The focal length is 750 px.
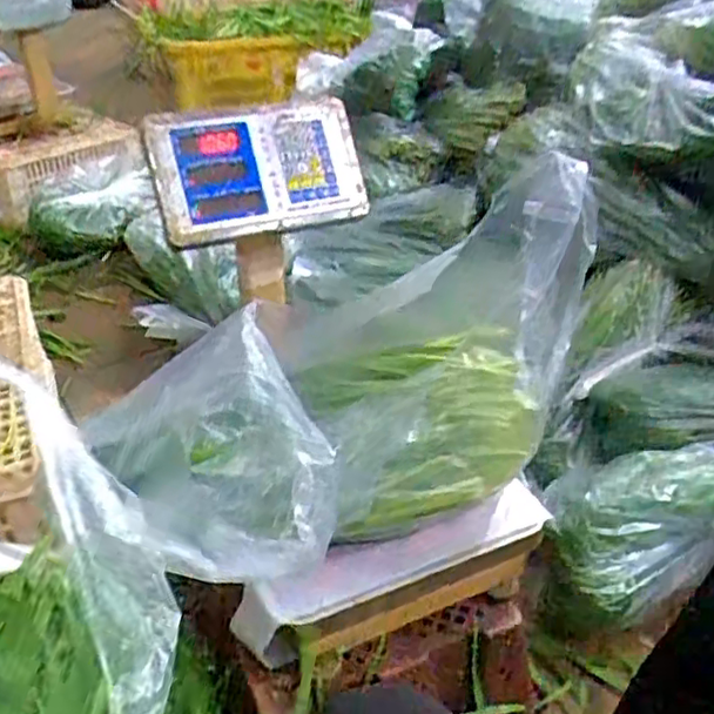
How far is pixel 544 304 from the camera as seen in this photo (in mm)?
703

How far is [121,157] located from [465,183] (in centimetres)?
116.1

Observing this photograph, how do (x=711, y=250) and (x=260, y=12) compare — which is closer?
(x=711, y=250)

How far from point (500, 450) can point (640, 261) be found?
506 millimetres

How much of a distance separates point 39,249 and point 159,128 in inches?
42.99

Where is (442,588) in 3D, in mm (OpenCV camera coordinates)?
(87, 236, 759)

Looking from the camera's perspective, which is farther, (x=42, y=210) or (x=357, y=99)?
(x=42, y=210)

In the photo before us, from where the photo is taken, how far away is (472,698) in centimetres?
81.7

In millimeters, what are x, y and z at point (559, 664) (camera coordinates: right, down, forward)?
(247, 374, 910)

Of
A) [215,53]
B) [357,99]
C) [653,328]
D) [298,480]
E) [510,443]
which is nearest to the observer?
[298,480]

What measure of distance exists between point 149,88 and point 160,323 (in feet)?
4.189

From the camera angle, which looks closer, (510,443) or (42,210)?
(510,443)

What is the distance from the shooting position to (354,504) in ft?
2.339

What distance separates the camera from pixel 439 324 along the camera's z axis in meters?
0.939

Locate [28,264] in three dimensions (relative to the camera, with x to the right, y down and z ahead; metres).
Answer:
(-0.781, -0.219, 1.777)

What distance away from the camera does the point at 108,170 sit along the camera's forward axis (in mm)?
2182

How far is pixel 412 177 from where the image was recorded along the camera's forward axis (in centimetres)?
147.8

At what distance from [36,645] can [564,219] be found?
526 mm

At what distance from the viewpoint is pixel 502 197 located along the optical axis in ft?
2.383

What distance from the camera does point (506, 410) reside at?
0.734 metres

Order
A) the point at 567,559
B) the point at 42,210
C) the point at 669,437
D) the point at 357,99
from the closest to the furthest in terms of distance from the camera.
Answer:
the point at 567,559, the point at 669,437, the point at 357,99, the point at 42,210

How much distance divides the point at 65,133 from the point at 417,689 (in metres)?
1.852

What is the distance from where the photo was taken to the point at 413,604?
75.2 centimetres
